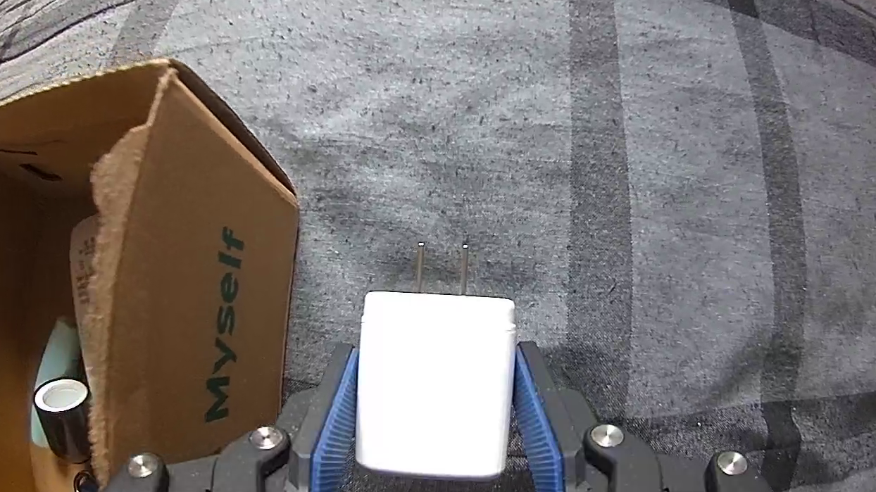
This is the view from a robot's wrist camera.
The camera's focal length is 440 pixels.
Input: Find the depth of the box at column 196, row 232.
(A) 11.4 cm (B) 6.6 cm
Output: (A)
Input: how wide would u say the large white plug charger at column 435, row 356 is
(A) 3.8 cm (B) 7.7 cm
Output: (A)
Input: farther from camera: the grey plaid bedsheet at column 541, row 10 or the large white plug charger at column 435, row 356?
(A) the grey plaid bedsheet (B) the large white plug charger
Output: (A)
